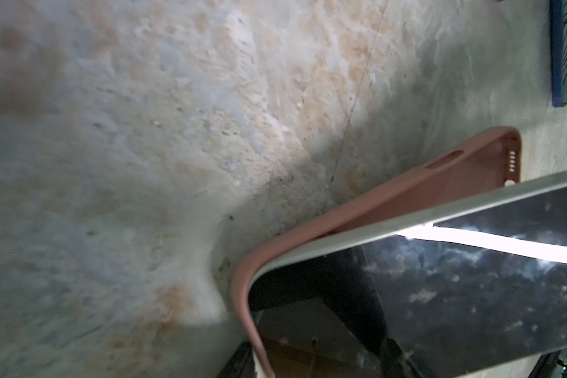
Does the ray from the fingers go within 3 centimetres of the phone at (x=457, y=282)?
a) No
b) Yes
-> a
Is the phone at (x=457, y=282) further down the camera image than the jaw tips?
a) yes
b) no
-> b
